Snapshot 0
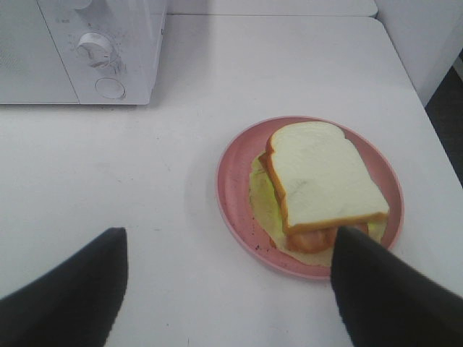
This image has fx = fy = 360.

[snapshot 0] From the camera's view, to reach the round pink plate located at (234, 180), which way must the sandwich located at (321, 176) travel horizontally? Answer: Left
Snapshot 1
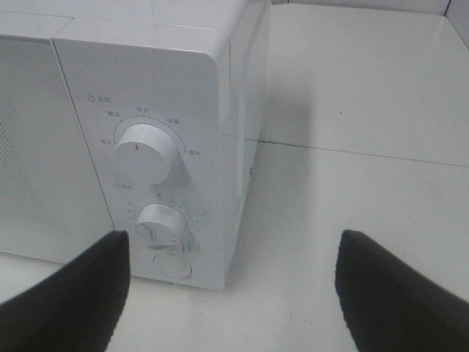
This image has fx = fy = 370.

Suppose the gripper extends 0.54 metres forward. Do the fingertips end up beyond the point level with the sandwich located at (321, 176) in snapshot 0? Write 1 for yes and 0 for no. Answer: 1
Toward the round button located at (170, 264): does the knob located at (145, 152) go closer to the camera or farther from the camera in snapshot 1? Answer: Farther
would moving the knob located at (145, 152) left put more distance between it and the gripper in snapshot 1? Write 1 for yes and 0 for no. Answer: 1
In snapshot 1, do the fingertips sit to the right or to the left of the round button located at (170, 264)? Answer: Right
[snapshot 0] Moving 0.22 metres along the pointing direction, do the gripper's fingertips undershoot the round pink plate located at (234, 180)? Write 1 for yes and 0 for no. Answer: 1
